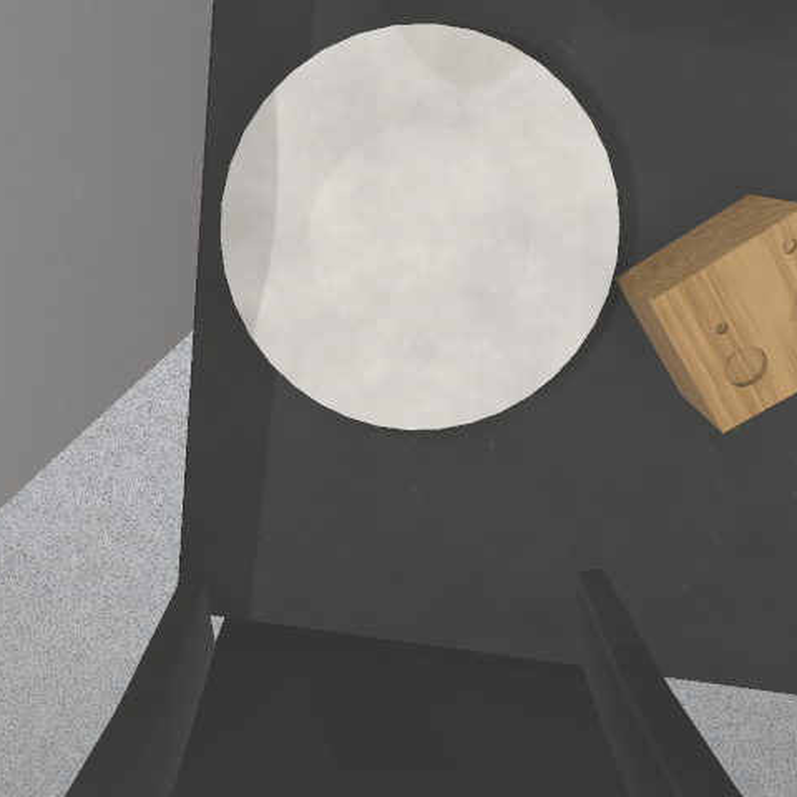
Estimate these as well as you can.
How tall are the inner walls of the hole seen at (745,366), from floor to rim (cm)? Approximately 0.5 cm.
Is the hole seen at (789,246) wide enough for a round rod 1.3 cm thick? No.
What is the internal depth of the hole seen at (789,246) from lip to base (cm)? Approximately 0.4 cm.
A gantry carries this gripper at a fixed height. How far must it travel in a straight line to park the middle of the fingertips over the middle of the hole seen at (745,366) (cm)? Approximately 19.2 cm.
